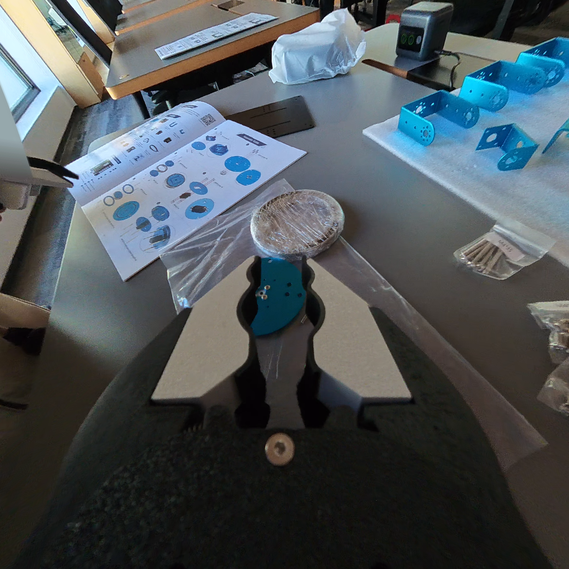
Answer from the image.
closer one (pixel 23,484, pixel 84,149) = pixel 23,484
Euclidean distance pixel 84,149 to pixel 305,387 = 3.66 metres
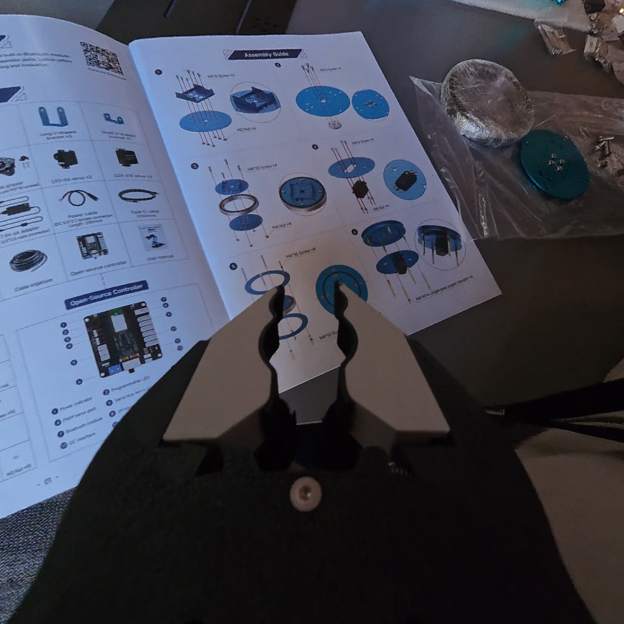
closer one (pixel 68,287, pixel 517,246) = pixel 68,287
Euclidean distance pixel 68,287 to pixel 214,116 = 0.16 metres
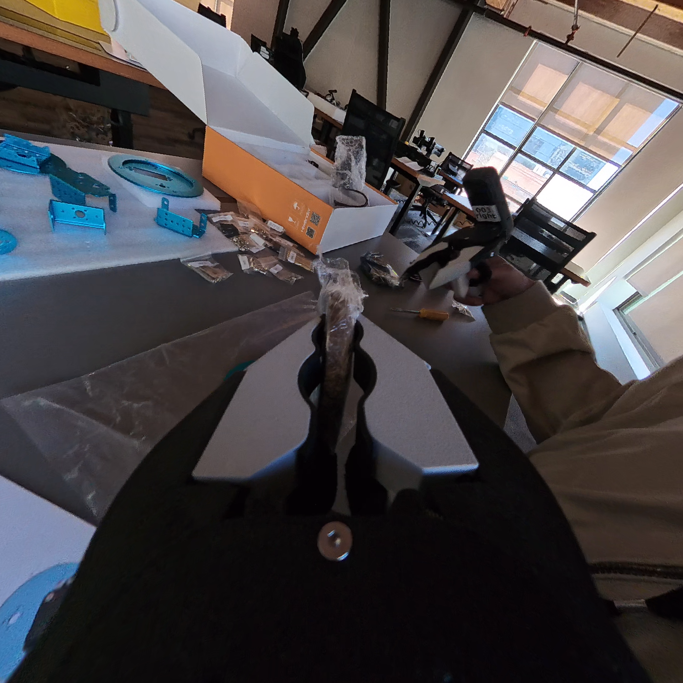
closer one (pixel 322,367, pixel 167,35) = pixel 322,367
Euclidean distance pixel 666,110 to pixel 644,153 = 0.51 metres
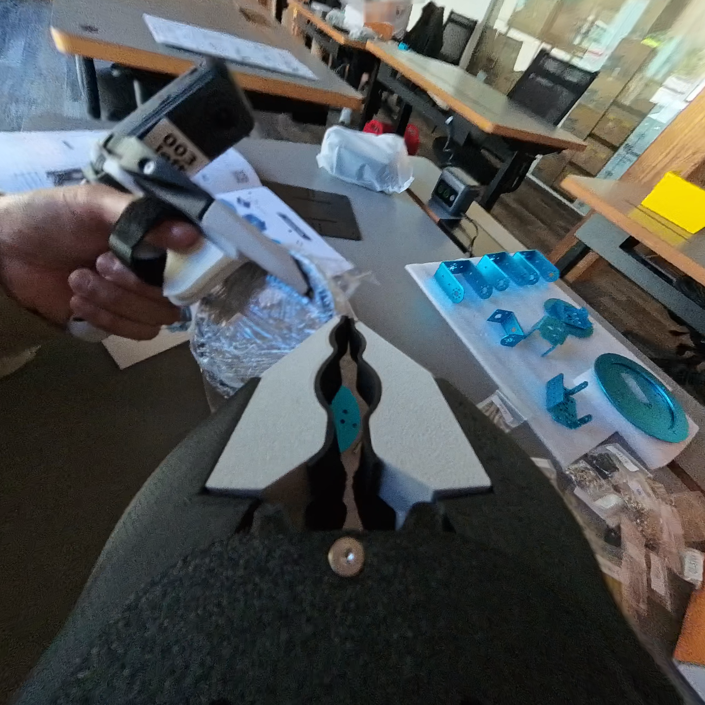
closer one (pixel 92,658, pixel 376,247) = pixel 92,658
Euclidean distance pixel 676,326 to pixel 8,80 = 4.86 metres
